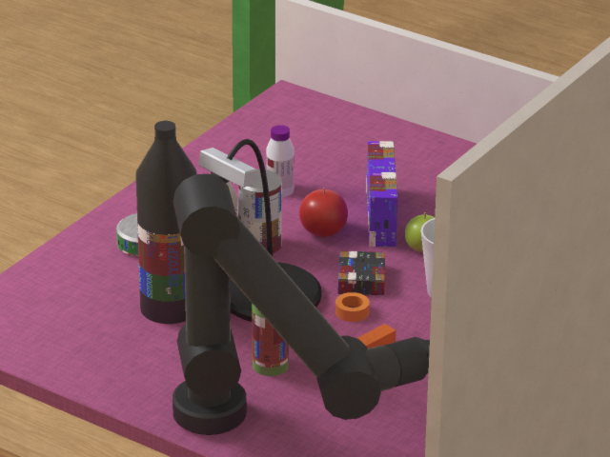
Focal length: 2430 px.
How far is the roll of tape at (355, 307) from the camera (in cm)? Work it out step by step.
True size ~ 4.9 cm
Edges: (335, 307), (369, 307)
Size in the image = 369 - 335 = 34 px
Distance = focal length * true size / size in the image = 2430 * 4.9 / 34 = 350.2 cm
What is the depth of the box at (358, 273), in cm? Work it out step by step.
True size ~ 6.9 cm
Edges: (338, 273), (384, 273)
Size in the image = 384 - 338 = 46 px
Distance = focal length * true size / size in the image = 2430 * 6.9 / 46 = 364.5 cm
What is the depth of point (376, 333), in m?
3.501
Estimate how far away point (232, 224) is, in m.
3.178
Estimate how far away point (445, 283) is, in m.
2.904
